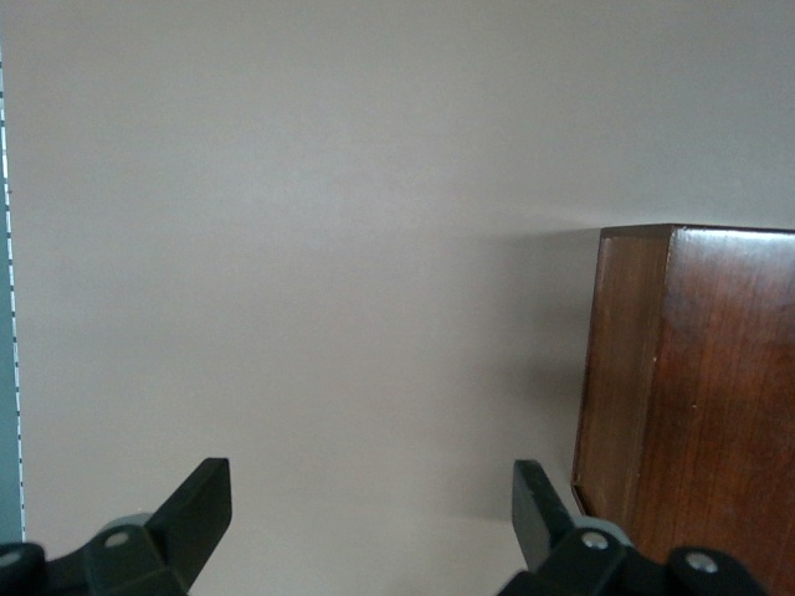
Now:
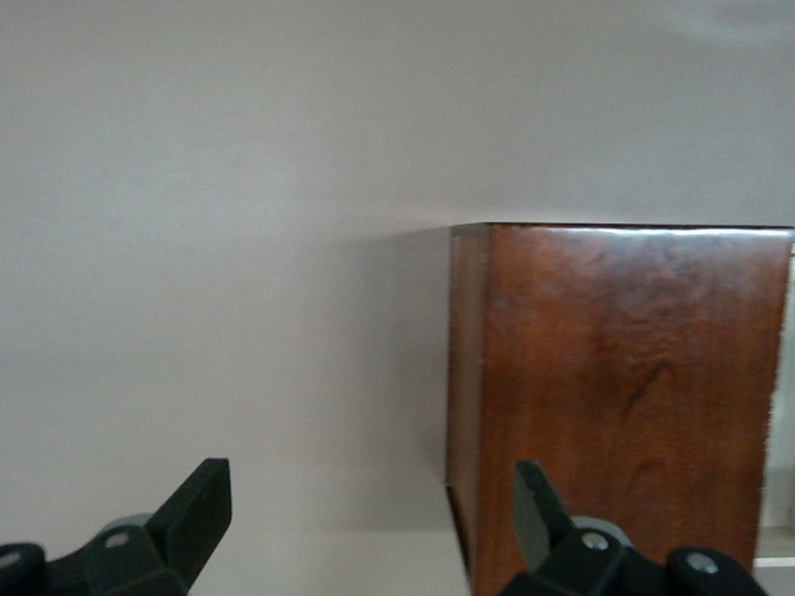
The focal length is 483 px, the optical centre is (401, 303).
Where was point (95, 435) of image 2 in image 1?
[249, 400]
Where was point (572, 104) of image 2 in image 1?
[741, 108]
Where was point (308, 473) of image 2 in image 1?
[438, 457]
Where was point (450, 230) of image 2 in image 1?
[600, 231]
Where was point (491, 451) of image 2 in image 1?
[656, 449]
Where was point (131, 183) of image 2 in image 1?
[300, 174]
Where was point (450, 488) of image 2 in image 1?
[577, 487]
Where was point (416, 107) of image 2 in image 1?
[575, 109]
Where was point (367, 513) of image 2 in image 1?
[490, 502]
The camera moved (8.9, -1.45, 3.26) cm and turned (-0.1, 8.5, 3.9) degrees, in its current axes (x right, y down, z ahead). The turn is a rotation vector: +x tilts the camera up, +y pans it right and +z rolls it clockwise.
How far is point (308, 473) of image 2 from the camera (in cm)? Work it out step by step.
In image 1: (438, 457)
Lens distortion: small
Without the rotation = (438, 457) rotated by (0.1, -8.5, -3.9) degrees = (377, 455)
Disparity in x = 377 − 308 = 69 px
Pixels from centre = 377 − 401 = -24 px
Depth = (focal length × move right − pixels from centre × move ahead) ÷ disparity = (483 × 8.9 − (-24) × 3.26) ÷ 69 = (4298.7 − (-78.24)) ÷ 69 = 4376.94 ÷ 69 = 63.4 cm
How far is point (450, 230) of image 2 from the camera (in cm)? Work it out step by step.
In image 1: (600, 231)
Lens distortion: small
Without the rotation = (600, 231) rotated by (0.1, -8.5, -3.9) degrees = (516, 223)
Disparity in x = 516 − 450 = 66 px
Pixels from centre = 516 − 401 = 115 px
Depth = (focal length × move right − pixels from centre × move ahead) ÷ disparity = (483 × 8.9 − 115 × 3.26) ÷ 66 = (4298.7 − 374.9) ÷ 66 = 3923.8 ÷ 66 = 59.5 cm
